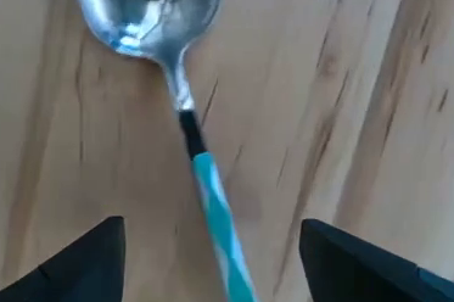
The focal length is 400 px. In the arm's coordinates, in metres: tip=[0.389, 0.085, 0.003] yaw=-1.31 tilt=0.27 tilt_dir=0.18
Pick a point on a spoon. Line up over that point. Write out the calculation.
Spoon: pixel (216, 208)
Where the gripper would land: (225, 233)
Offset right in the image ≈ -0.002 m
Offset up in the image ≈ 0.007 m
Image right, in the arm's axes = (cos(yaw), sin(yaw)) = (cos(-1.31), sin(-1.31)) = (0.258, -0.966)
Image up, in the arm's axes = (-sin(yaw), cos(yaw)) = (0.966, 0.258)
Move = offset right · image right + offset up · image up = -0.002 · (0.258, -0.966) + 0.007 · (0.966, 0.258) = (0.006, 0.004) m
New position = tip + move = (0.389, 0.085) + (0.006, 0.004) = (0.395, 0.089) m
Distance to move = √(0.006² + 0.004²) = 0.007 m
Lined up before the move (within 0.02 m)? 0.007 < 0.02, so yes
